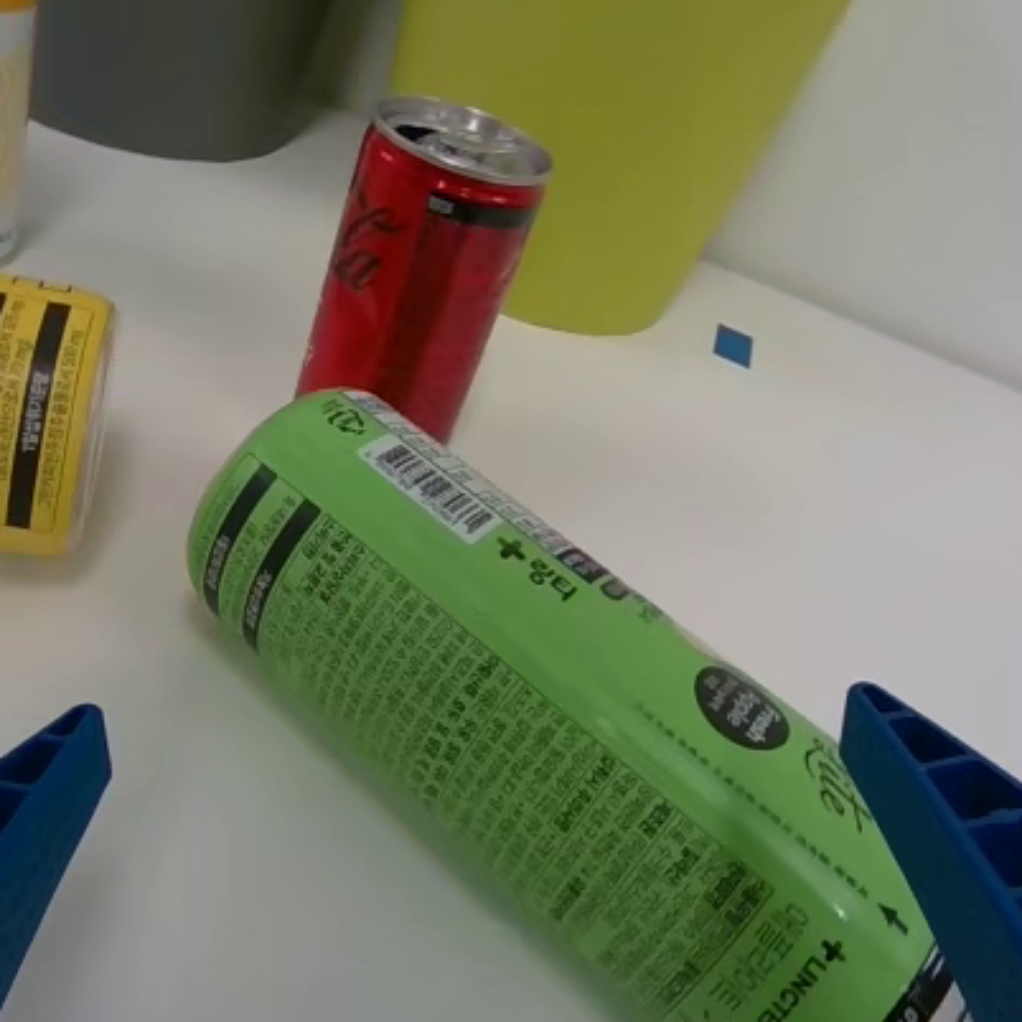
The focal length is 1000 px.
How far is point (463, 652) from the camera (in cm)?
19.0
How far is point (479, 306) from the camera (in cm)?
28.4
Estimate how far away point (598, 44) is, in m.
0.363
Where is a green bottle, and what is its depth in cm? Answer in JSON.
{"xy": [570, 763], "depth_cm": 18.0}
